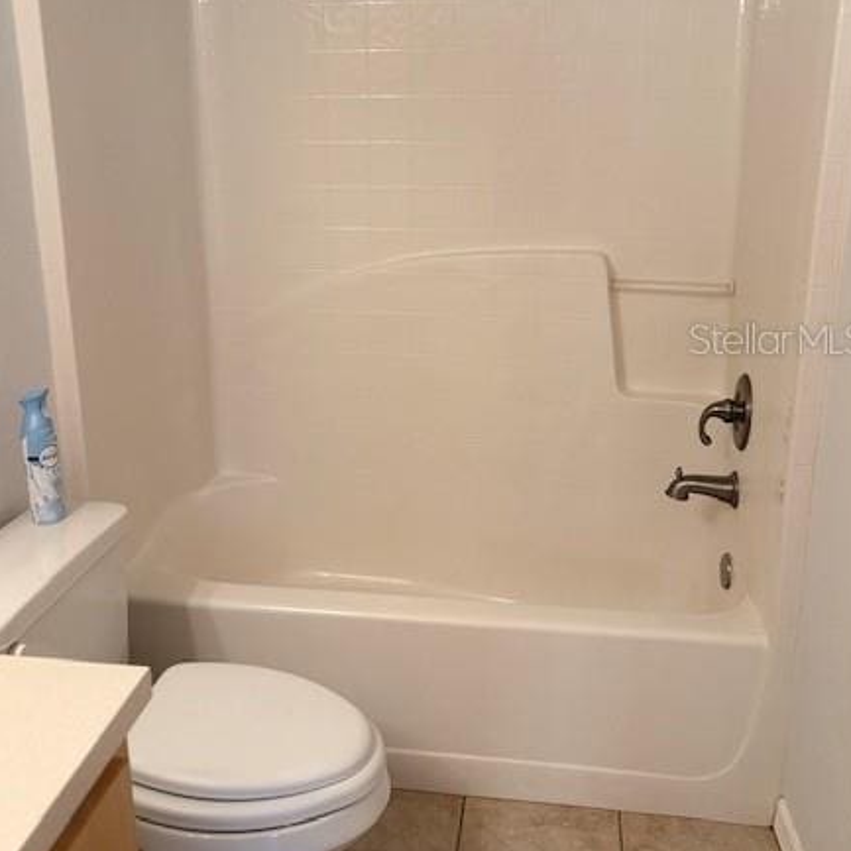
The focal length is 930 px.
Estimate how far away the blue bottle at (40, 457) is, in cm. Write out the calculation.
Opposite edges: (33, 391), (50, 525)
Physical size ≈ 20.9 cm
Apparent size = √((50 − 33)² + (525 − 391)²) = 135 px
Depth = focal length × physical size ÷ apparent size = 930 × 20.9 ÷ 135 = 144.0 cm
